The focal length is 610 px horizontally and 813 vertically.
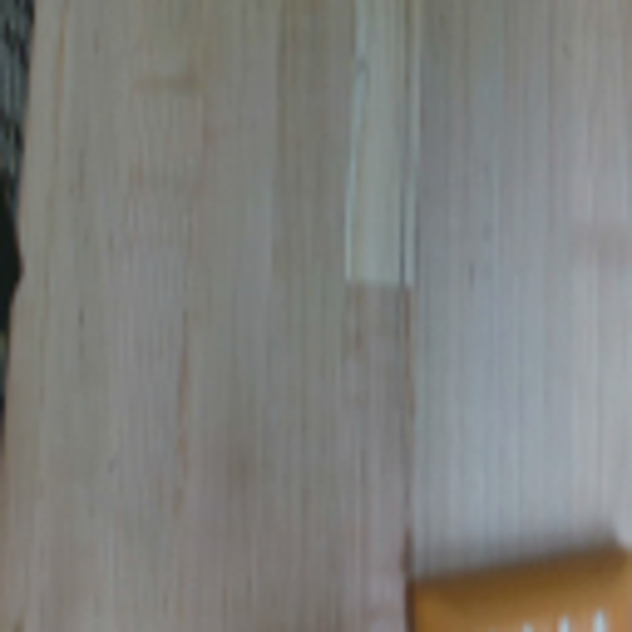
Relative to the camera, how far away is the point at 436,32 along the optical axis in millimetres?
248

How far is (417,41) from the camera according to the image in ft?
0.813

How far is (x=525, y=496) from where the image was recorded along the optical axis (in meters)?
0.238

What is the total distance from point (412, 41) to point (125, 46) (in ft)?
0.379

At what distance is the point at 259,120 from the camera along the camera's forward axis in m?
0.245

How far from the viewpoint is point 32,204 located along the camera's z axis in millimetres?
246

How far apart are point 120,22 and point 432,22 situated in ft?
0.412

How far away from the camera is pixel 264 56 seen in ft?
0.809

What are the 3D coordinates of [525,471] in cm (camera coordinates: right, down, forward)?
(8.1, 4.6, 23.9)

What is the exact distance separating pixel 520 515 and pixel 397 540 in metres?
0.048

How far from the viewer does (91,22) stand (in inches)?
9.78

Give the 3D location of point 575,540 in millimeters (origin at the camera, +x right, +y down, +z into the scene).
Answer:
(99, 65, 235)

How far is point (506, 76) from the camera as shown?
248 millimetres

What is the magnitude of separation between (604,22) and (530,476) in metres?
0.140

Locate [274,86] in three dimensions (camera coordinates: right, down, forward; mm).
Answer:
(-17, -69, 246)

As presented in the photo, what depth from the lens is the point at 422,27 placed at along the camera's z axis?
0.814 feet
